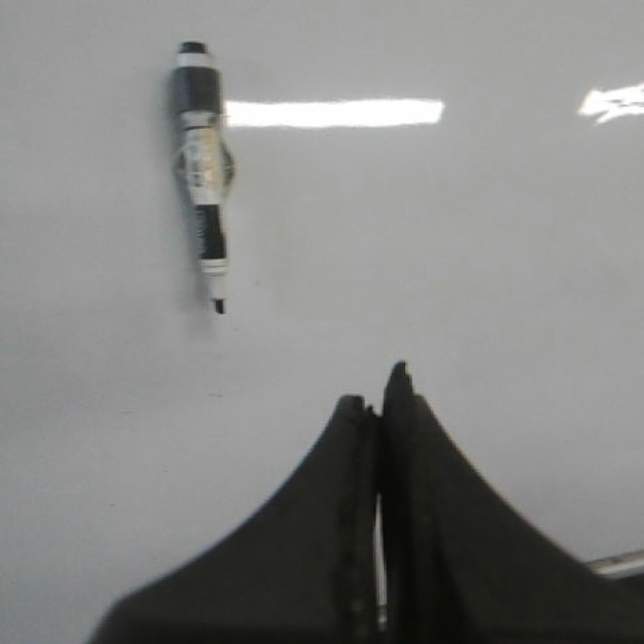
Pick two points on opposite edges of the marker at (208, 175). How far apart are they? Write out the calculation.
True size ~ 12.2 cm
Endpoints: (189, 41), (225, 294)
Size in pixels = sqrt((225 - 189)**2 + (294 - 41)**2) = 256 px
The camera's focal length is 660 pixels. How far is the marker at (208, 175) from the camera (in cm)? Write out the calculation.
Distance from the camera = focal length * true size / size in pixels = 660 * 12.2 / 256 = 31.5 cm
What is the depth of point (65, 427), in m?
0.36
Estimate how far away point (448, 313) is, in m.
0.41
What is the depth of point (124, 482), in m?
0.38
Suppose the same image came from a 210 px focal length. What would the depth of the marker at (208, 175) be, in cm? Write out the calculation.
Distance from the camera = focal length * true size / size in pixels = 210 * 12.2 / 256 = 10.0 cm
